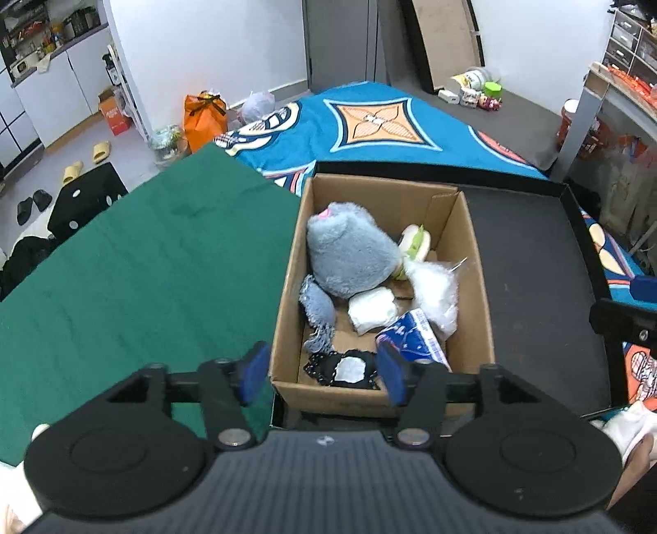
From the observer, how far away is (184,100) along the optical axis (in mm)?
1097

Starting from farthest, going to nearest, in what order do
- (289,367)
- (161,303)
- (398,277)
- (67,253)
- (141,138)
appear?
(141,138)
(67,253)
(161,303)
(398,277)
(289,367)

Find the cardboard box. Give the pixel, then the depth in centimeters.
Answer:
(472,263), 22.3 centimeters

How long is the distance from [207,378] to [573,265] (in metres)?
0.439

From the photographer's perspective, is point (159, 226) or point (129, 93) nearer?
point (159, 226)

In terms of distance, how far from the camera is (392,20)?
52.1 cm

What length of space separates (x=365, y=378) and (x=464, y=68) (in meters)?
0.890

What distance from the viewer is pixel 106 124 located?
152.7 centimetres

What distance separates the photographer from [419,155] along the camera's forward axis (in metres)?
0.439

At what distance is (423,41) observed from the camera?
546 millimetres

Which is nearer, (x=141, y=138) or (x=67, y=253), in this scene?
(x=67, y=253)

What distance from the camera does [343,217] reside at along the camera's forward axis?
0.251 meters

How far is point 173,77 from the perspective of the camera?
989mm

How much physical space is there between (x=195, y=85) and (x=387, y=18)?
944mm

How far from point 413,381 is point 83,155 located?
2.104 meters

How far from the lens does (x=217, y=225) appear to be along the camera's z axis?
1.265ft

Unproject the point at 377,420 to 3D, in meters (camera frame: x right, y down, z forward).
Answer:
(0.043, 0.116, 0.221)

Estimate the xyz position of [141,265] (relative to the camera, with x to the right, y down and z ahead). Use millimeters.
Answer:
(-242, -12, 356)
